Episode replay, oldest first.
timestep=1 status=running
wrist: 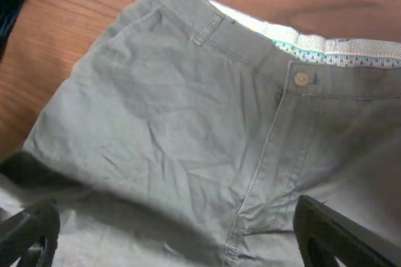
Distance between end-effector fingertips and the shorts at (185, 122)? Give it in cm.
20.5 cm

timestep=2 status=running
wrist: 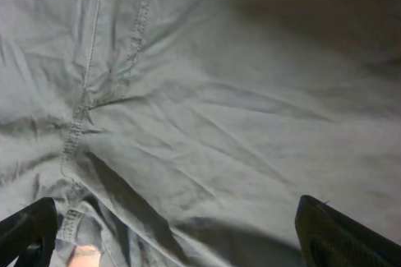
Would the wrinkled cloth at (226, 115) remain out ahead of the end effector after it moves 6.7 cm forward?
yes

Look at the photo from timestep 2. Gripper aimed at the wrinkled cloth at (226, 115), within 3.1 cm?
no

